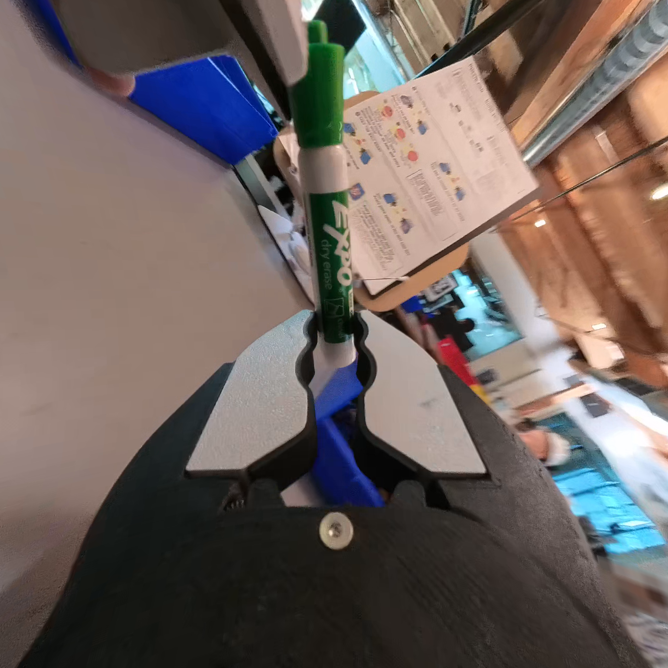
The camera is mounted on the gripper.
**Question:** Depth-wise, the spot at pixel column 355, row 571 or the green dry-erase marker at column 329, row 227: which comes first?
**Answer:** The spot at pixel column 355, row 571.

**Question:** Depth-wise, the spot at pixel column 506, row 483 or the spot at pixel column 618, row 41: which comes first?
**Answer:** The spot at pixel column 506, row 483.

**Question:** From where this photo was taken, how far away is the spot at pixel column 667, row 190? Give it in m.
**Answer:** 2.799 m.

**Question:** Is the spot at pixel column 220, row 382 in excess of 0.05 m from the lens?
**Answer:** Yes.

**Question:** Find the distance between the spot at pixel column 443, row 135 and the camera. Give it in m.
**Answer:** 0.512 m.

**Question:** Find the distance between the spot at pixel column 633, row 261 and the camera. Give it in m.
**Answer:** 3.507 m.

